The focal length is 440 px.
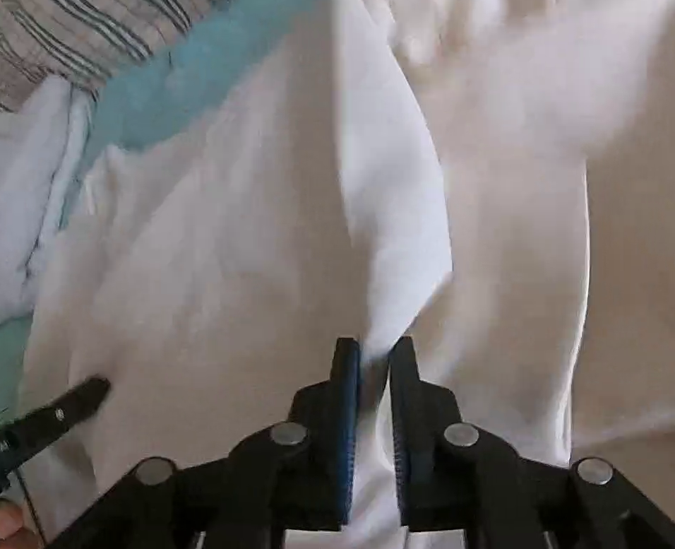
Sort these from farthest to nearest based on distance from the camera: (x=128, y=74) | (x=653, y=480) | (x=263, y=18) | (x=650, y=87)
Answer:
(x=128, y=74) > (x=263, y=18) > (x=650, y=87) > (x=653, y=480)

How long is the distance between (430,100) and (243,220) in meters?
0.103

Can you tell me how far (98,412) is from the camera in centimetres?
22.7

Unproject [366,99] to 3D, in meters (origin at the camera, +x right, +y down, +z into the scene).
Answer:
(0.011, -0.067, 0.158)

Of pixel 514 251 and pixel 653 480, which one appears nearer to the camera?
pixel 653 480

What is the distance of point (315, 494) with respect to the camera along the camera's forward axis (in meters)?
0.074

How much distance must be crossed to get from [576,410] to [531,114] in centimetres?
11.1

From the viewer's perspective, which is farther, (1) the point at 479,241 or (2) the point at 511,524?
(1) the point at 479,241

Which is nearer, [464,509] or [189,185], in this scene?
[464,509]

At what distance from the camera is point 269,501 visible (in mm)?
66

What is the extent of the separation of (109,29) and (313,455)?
505 mm

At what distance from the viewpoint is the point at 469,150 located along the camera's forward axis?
6.39 inches

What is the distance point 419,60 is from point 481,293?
0.114m

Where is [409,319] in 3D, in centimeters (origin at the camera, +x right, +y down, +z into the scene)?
(2.2, 1.4, 13.4)

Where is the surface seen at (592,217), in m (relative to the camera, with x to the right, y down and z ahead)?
(0.086, -0.018, 0.127)

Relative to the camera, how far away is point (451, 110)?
0.169 metres

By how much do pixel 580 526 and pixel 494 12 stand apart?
196 mm

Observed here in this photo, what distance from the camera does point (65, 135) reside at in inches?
18.48

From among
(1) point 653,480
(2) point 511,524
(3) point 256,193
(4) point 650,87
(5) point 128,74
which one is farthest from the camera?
(5) point 128,74

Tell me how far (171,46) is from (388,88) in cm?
34.5

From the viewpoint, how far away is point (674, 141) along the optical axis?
11.2 centimetres

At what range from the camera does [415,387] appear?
0.336ft

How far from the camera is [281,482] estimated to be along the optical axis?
2.96 inches
